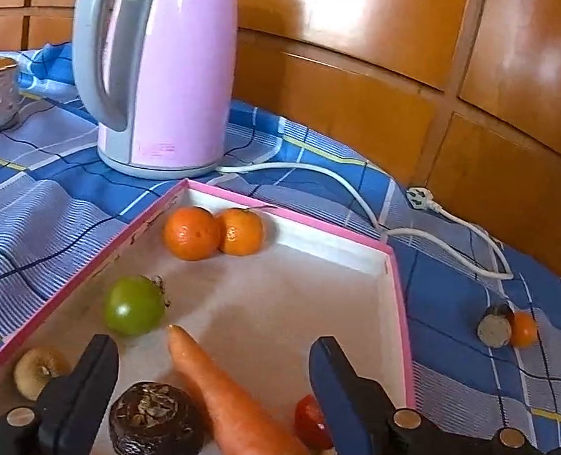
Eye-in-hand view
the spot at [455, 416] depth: 21.9 cm
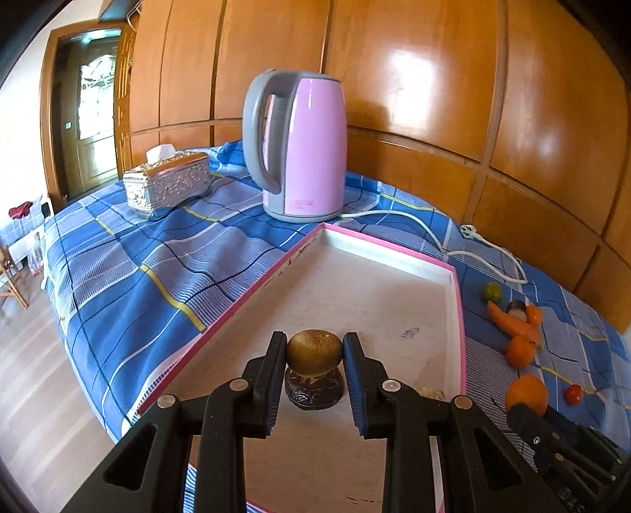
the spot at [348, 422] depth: 14.6 cm
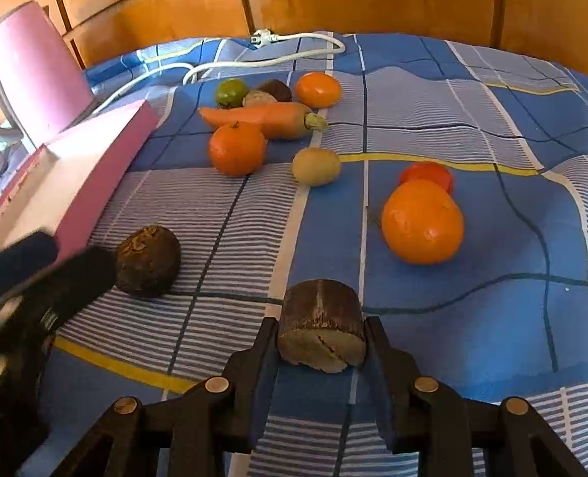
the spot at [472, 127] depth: 21.0 cm
